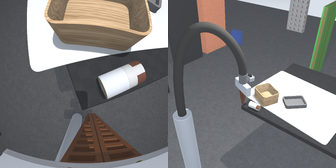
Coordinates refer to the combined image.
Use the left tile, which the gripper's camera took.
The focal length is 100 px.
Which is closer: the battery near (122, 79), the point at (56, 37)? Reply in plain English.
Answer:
Comparing the battery near (122, 79) with the point at (56, 37), the nearer to the camera is the battery near (122, 79).
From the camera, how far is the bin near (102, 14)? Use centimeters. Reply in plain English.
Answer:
Measured from the camera, the bin near (102, 14) is 13.9 centimeters away.
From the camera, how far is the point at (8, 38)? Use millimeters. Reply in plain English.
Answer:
The z-distance from the camera to the point at (8, 38) is 854 millimeters.
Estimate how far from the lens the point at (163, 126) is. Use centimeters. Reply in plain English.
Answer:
The camera is separated from the point at (163, 126) by 85.5 centimeters.
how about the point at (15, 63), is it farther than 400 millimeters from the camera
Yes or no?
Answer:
yes
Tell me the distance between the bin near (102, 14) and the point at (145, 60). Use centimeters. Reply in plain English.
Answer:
The direct distance between the bin near (102, 14) and the point at (145, 60) works out to 10.6 centimeters.
